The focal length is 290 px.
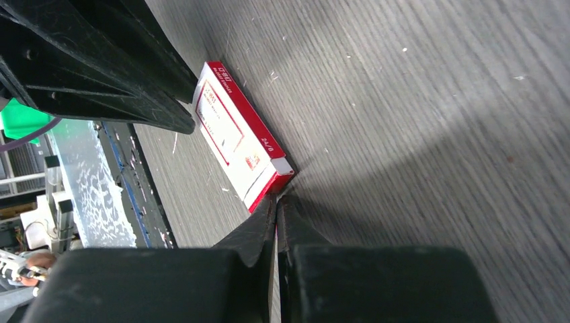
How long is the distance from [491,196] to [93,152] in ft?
1.555

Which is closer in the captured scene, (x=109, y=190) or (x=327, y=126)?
(x=327, y=126)

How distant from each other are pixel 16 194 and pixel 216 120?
385.5cm

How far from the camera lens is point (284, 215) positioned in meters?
0.110

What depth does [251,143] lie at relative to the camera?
0.468ft

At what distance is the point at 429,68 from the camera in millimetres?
91

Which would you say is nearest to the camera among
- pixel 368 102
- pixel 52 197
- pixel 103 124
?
pixel 368 102

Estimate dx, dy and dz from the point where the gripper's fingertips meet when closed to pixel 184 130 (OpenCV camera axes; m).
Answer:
(-0.054, -0.038, 0.022)

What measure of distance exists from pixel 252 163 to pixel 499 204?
99 mm

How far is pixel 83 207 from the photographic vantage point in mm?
575

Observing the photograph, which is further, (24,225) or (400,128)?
(24,225)

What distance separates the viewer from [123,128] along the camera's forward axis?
315 millimetres

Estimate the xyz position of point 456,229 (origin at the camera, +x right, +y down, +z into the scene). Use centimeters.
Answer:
(5.7, 2.1, 9.4)

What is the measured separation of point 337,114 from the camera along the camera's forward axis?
11.8cm

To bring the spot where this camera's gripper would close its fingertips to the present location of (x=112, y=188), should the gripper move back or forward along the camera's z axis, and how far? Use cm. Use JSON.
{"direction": "forward", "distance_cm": 23.1}

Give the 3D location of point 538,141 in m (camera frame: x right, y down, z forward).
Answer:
(0.068, -0.006, 0.076)

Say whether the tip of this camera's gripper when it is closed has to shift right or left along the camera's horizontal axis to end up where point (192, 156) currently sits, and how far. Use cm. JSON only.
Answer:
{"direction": "left", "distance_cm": 6.2}

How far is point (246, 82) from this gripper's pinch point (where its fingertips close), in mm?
64

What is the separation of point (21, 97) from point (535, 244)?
0.216 metres

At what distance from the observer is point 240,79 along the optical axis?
0.157 m

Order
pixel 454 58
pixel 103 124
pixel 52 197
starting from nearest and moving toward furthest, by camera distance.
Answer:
pixel 454 58 → pixel 103 124 → pixel 52 197

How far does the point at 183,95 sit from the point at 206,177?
60 millimetres

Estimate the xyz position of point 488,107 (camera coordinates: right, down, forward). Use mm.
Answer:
(59, -16, 82)

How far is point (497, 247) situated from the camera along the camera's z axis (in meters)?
0.087

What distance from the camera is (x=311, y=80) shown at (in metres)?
0.124

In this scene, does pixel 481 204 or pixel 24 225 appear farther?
pixel 24 225

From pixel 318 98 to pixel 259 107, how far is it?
3.8cm
